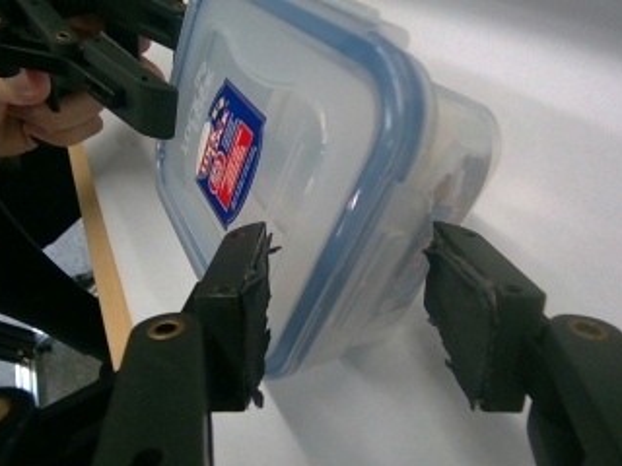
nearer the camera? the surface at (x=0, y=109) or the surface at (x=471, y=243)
the surface at (x=471, y=243)

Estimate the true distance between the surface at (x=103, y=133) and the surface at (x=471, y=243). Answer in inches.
approximately 12.0 inches

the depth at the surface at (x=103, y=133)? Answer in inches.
approximately 12.4 inches

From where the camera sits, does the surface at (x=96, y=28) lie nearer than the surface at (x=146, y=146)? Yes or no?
yes

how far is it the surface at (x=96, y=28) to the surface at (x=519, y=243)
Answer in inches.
approximately 8.2 inches

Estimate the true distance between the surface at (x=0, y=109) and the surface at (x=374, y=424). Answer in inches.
approximately 9.4 inches

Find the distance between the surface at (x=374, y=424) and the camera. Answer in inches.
approximately 5.2 inches

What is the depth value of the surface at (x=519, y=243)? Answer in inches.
approximately 5.4 inches

